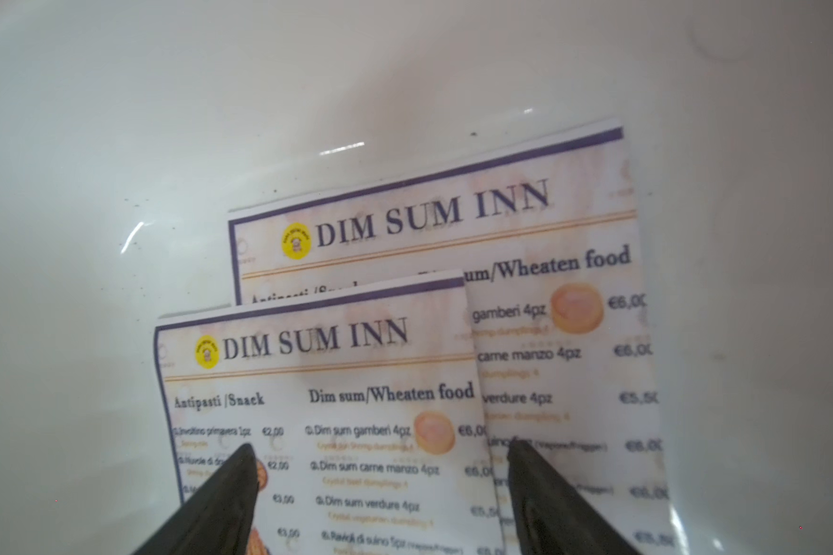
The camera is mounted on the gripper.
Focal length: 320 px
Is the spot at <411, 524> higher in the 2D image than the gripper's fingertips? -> no
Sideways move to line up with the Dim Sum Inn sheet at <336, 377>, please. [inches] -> 0.8 left
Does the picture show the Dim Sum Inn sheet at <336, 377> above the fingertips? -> yes
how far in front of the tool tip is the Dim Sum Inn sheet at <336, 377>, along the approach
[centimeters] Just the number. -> 2.7
